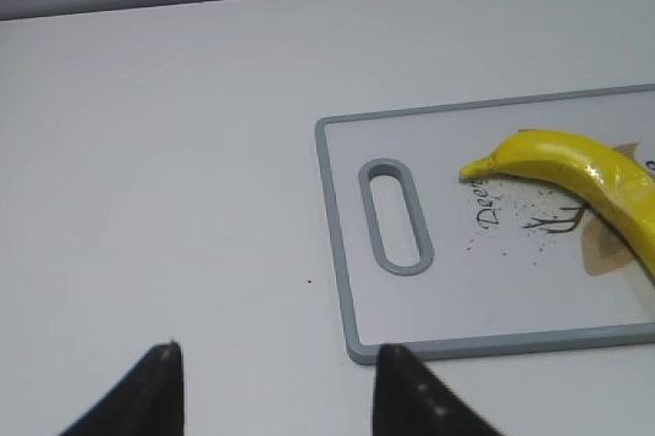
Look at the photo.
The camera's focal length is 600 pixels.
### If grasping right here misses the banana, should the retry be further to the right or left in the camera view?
right

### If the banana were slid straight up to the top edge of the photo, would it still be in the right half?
yes

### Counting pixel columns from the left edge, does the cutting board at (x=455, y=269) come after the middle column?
yes

